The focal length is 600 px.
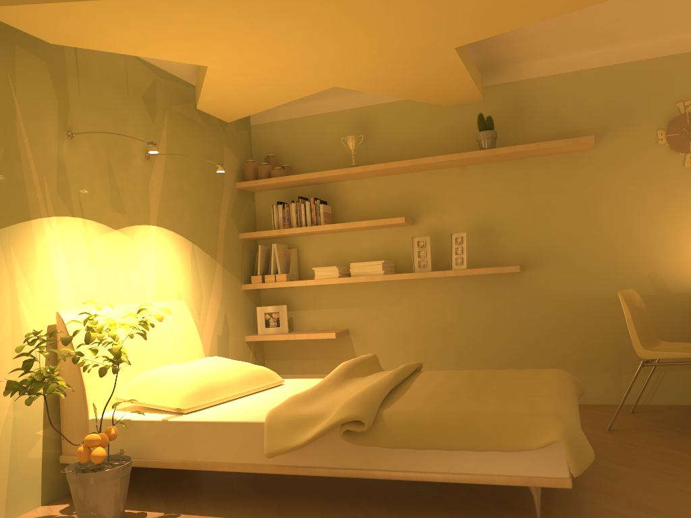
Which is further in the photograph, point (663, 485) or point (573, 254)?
point (573, 254)

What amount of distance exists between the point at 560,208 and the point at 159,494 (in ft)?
10.2

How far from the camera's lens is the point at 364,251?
15.2 feet

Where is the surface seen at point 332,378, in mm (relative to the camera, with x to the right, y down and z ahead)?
(-65, 589, 2943)

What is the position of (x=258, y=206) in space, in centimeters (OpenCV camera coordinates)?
(-72, -43, 496)

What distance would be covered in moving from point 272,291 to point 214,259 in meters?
0.73

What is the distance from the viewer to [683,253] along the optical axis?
154 inches

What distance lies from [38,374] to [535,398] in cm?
191

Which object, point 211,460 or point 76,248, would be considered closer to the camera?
point 211,460

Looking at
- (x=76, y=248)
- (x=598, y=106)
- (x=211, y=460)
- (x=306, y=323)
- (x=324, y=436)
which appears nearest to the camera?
(x=324, y=436)

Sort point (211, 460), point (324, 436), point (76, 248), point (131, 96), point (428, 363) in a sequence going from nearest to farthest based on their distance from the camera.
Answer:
point (324, 436), point (211, 460), point (76, 248), point (131, 96), point (428, 363)

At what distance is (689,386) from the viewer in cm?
389

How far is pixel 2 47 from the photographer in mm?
2746

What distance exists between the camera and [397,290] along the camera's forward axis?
14.9 feet

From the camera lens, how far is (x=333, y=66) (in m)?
3.36

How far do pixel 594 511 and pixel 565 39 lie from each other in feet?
9.40

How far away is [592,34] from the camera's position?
378cm

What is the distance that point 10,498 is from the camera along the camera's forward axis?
2611 mm

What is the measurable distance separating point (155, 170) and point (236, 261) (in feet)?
3.58

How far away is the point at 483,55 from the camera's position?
4022 mm

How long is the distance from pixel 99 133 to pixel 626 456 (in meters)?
3.22

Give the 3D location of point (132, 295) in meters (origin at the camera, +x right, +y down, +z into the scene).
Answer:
(-1.23, 0.21, 3.46)

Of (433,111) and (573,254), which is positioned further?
(433,111)
